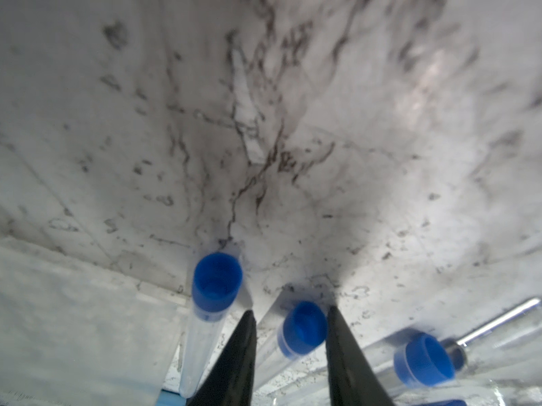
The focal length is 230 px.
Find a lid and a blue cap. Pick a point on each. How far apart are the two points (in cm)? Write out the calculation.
Lid: pixel (310, 315), depth: about 8.8 cm
Blue cap: pixel (218, 271), depth: about 7.3 cm
Difference across the image: about 3.8 cm
Depth difference = 8.8 - 7.3 = 1.5 cm
Total distance = sqrt(difference across the image^2 + depth difference^2) = sqrt(3.8^2 + 1.5^2) = 4.1 cm
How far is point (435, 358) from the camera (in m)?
0.09
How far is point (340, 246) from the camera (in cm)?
7.0
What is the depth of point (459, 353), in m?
0.10
